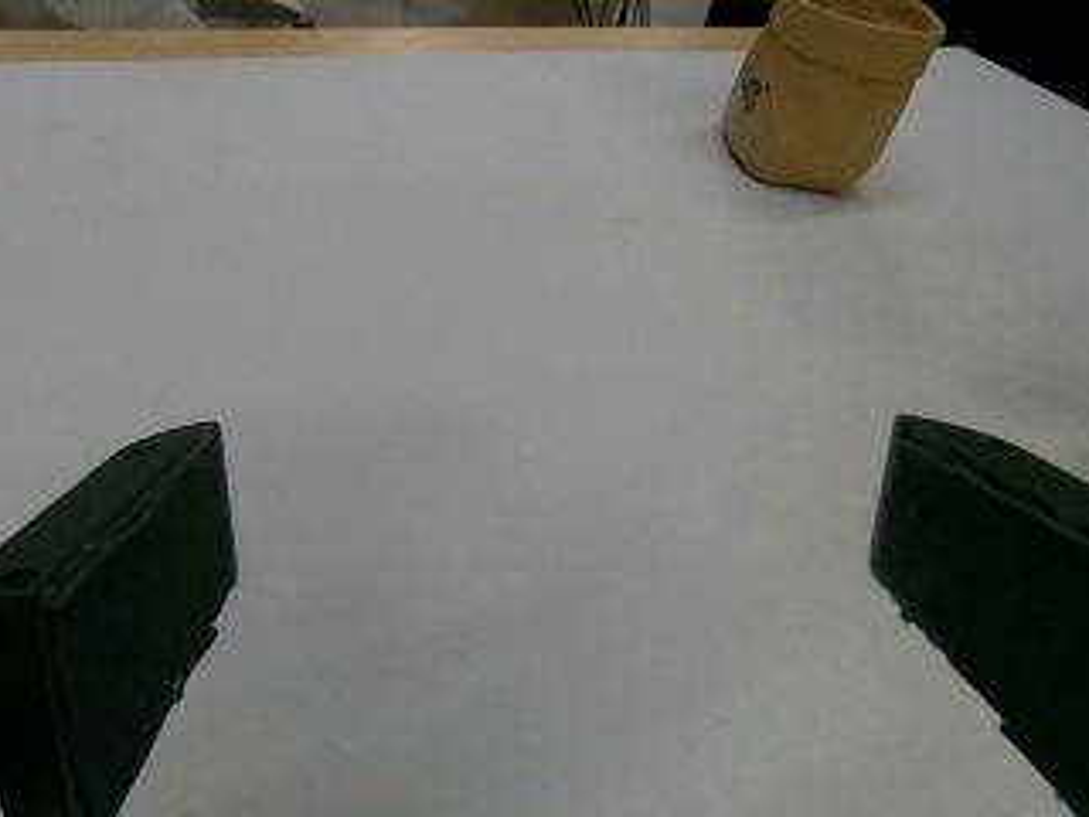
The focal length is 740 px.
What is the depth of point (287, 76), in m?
0.357
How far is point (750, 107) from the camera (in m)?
0.343
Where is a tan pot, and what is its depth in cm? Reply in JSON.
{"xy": [835, 59], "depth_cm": 30.5}
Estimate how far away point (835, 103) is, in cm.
31.7
